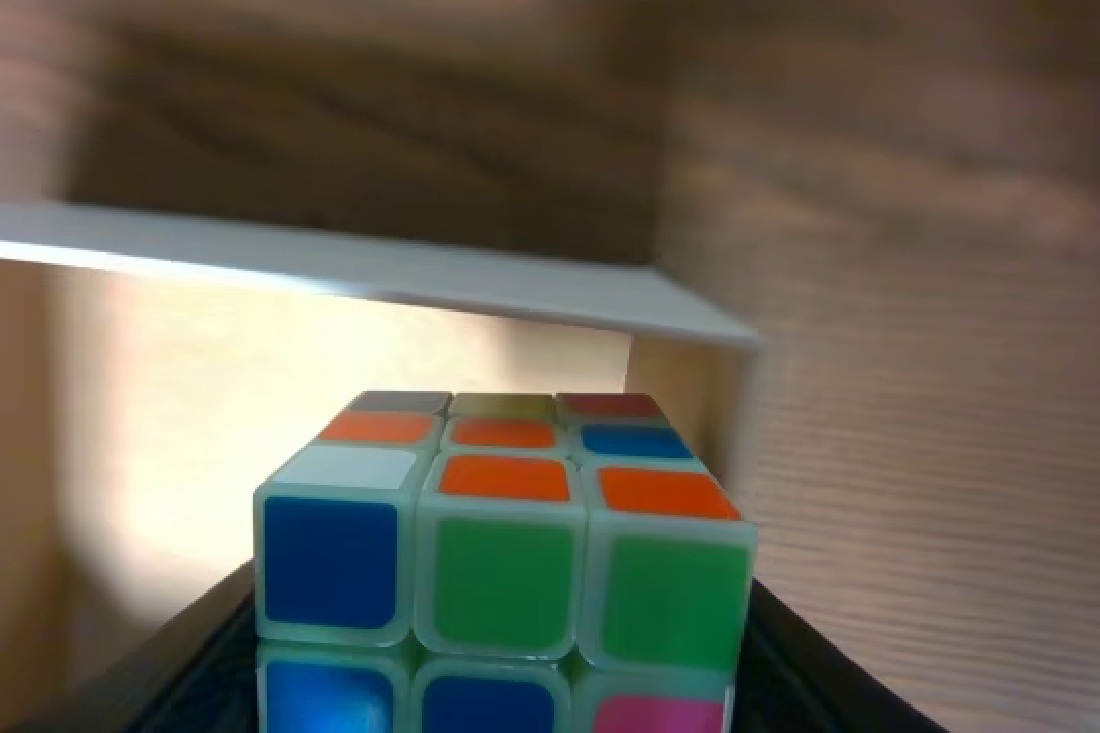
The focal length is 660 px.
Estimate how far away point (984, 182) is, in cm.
18.1
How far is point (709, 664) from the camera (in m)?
0.074
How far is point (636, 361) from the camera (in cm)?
19.3
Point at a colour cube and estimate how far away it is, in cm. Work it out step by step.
Position in the image: (500, 512)
Endpoints: (492, 654), (506, 456)
Size in pixels = sqrt((506 - 492)^2 + (654 - 456)^2) = 198 px
Physical size: about 2.3 cm
Depth = focal length * physical size / size in pixels = 660 * 2.3 / 198 = 7.7 cm
